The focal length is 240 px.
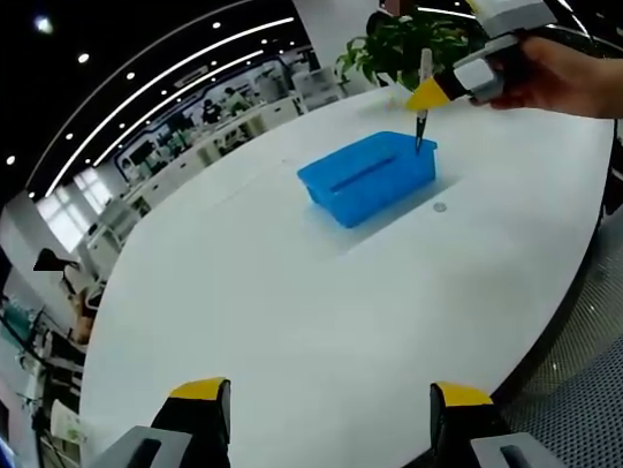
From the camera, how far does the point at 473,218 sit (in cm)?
22.4

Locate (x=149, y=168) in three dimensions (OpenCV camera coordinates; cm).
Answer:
(-361.4, -155.4, 441.3)

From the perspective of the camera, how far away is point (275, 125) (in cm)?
246.9

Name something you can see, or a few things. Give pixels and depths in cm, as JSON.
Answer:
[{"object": "box", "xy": [355, 190], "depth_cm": 26.0}, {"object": "tweezers", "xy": [422, 126], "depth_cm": 21.1}]

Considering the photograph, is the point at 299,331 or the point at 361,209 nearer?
the point at 299,331

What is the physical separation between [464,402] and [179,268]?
450 mm

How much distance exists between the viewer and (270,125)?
2461mm

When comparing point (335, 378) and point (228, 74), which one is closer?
point (335, 378)

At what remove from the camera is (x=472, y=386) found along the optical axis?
113 millimetres

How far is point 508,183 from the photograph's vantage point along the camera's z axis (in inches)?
9.54

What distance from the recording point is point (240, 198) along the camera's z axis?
507 millimetres

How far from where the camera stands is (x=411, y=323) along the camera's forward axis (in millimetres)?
170

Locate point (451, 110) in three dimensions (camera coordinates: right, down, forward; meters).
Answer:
(0.369, -0.356, 0.525)

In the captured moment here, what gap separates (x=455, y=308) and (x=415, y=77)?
2.049 feet

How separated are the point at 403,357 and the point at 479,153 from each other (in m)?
0.353

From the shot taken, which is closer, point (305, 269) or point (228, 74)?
point (305, 269)

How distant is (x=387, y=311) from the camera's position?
0.187 metres

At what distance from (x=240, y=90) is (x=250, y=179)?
527.4 cm
